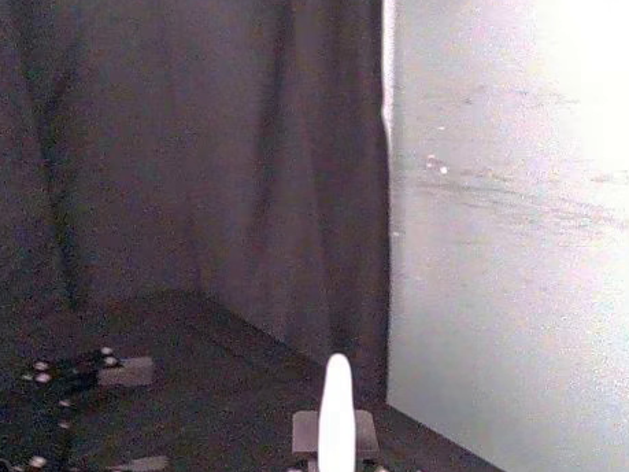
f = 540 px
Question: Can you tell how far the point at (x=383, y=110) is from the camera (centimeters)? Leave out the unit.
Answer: 84.0

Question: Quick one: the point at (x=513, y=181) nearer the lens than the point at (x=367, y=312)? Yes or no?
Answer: Yes

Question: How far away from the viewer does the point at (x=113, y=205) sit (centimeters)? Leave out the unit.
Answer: 76.4

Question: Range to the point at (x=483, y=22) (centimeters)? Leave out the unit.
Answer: 71.0

